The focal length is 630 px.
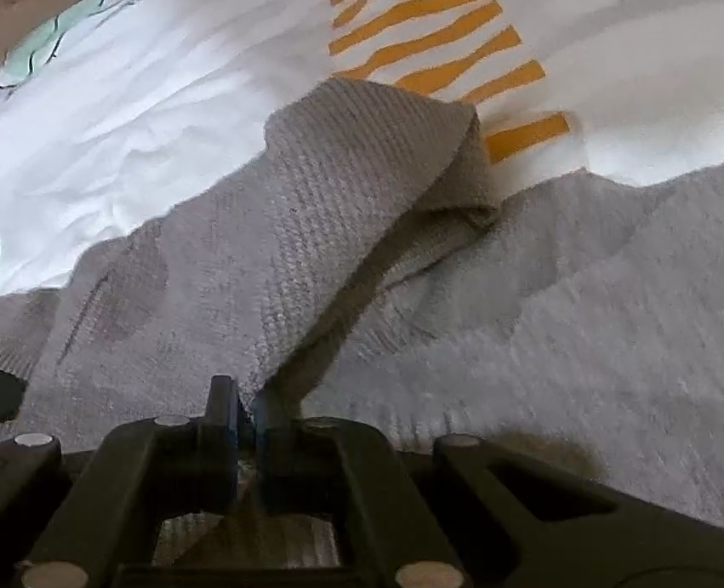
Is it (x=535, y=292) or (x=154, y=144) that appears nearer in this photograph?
(x=535, y=292)

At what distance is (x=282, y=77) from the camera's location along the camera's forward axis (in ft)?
1.125

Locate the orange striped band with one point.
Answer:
[418,4]

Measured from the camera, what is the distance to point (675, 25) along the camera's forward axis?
21.5cm

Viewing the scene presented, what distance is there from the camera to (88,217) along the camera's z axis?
0.353 meters

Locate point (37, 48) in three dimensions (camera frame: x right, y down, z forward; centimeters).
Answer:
(-38.0, -29.4, 64.0)

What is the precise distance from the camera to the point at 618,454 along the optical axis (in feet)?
0.452

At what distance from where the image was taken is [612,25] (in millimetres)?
233

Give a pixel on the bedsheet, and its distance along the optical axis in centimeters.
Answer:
(154, 115), 39.2 centimeters

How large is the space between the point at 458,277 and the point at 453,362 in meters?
0.028

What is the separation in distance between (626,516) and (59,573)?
0.210 feet

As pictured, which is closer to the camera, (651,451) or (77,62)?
(651,451)

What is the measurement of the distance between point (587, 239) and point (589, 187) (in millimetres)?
20

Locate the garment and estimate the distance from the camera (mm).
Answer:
(622, 336), 153 mm

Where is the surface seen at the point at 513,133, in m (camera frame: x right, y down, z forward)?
(0.058, -0.059, 0.229)

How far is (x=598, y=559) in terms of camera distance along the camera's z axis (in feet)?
0.202

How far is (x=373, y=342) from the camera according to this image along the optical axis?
7.47 inches

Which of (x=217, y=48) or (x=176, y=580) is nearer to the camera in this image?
(x=176, y=580)

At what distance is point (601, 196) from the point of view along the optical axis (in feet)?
0.593

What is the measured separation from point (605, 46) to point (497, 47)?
0.054 m
